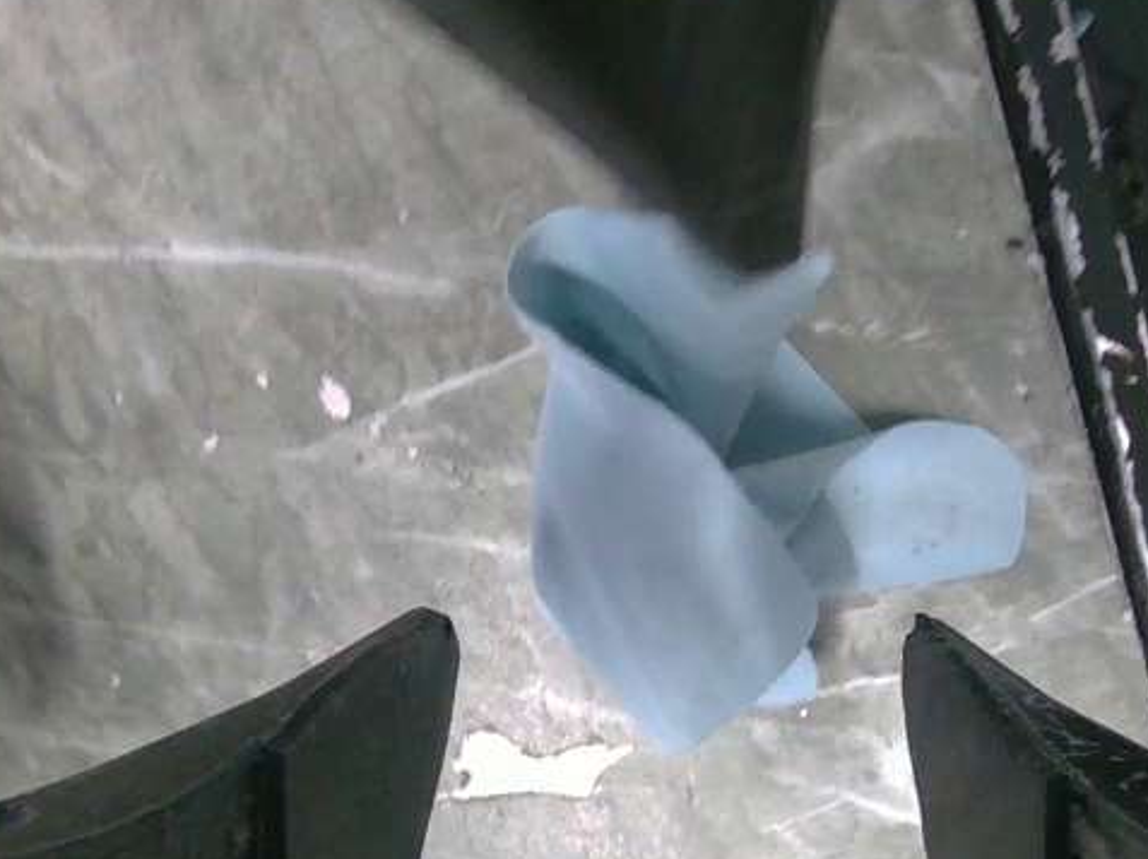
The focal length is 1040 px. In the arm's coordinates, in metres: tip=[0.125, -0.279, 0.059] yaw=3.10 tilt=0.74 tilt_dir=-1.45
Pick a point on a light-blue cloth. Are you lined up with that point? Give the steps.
Light-blue cloth: pixel (730, 506)
Spot straight below the gripper: (692, 607)
Offset right in the picture ≈ 0.006 m
Offset up in the picture ≈ 0.016 m
Picture right, in the arm's axes = (cos(yaw), sin(yaw)) = (cos(3.10), sin(3.10)) = (-0.999, 0.042)
Picture up, in the arm's axes = (-sin(yaw), cos(yaw)) = (-0.042, -0.999)
Move = offset right × picture right + offset up × picture up = 0.006 × (-0.999, 0.042) + 0.016 × (-0.042, -0.999) = (-0.007, -0.016) m
Goal = tip + move = (0.125, -0.279) + (-0.007, -0.016) = (0.118, -0.295) m
Length of the move = √((-0.007)² + (-0.016)²) = 0.017 m
Lined up (within 0.02 m)? 0.017 < 0.02, so yes
